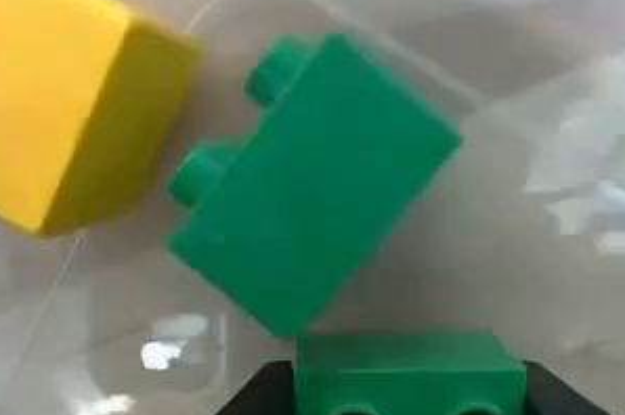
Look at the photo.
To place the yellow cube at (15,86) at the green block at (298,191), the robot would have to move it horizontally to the right in the image.
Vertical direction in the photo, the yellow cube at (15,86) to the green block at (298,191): down.
